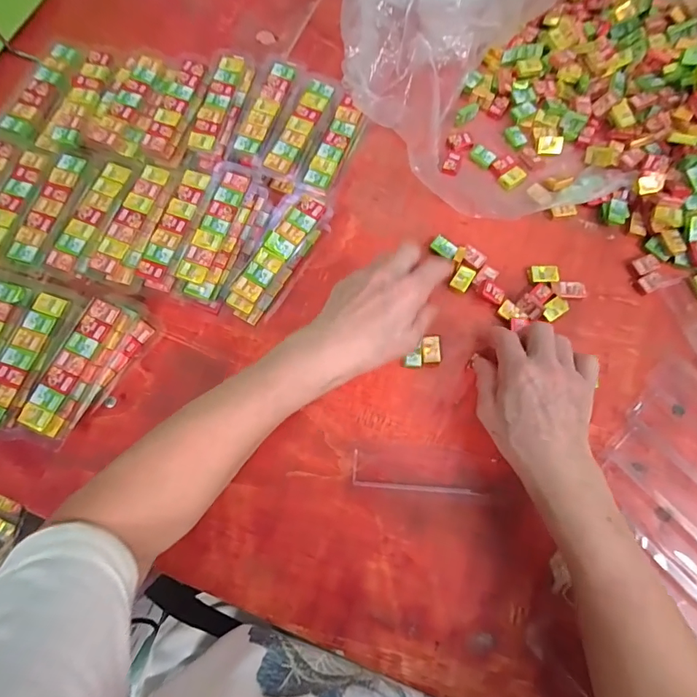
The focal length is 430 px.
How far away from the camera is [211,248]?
0.41 meters

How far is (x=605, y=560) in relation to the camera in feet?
0.94

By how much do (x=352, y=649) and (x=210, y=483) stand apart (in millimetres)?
180

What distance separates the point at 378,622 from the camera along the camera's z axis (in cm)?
34.8

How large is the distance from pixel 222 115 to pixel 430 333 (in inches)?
12.44

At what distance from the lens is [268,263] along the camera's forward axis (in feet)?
1.31

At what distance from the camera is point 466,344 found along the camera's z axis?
41.3cm

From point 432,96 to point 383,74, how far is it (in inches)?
2.25

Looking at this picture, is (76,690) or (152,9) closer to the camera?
(76,690)

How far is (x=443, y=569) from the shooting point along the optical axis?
1.181ft

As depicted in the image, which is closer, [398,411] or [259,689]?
[259,689]

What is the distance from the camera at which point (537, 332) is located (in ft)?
1.17

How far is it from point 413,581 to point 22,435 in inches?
13.99

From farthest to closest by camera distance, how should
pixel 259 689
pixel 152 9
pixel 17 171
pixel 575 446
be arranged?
pixel 152 9
pixel 17 171
pixel 575 446
pixel 259 689

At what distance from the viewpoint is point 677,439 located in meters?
0.39

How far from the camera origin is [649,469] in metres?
0.38

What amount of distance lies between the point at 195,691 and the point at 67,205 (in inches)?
16.64

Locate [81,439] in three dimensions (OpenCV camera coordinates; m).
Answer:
(-0.241, 0.082, 0.391)

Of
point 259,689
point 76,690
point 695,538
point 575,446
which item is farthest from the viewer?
point 695,538

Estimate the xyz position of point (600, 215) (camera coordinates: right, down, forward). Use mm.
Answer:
(264, -139, 454)

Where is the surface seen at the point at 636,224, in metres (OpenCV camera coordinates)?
(0.297, -0.128, 0.447)

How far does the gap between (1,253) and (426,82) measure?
0.46 meters

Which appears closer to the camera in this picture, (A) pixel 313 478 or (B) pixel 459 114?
(A) pixel 313 478
